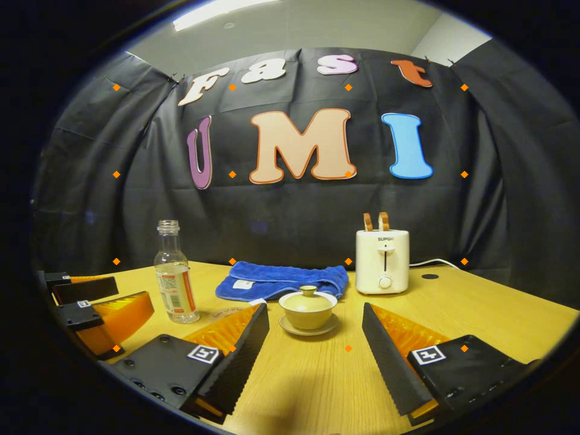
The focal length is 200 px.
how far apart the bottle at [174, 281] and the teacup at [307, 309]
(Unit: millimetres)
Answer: Approx. 225 millimeters.
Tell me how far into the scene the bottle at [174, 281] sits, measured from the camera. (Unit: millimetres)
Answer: Approx. 267 millimeters.
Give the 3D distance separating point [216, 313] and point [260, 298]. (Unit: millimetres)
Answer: Approx. 117 millimeters.
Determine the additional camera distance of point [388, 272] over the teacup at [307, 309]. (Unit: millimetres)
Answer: Approx. 133 millimeters.
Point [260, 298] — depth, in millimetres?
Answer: Approx. 416 millimeters.
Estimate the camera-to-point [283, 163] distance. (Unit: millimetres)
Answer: Approx. 670 millimeters.
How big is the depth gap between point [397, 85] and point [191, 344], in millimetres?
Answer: Approx. 492 millimeters.
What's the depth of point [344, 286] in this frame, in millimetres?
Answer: Approx. 435 millimeters.
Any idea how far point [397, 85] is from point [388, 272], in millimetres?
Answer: Approx. 875 millimeters.
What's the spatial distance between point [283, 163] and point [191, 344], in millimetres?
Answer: Approx. 669 millimeters.
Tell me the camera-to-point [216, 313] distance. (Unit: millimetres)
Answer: Approx. 337 millimeters.
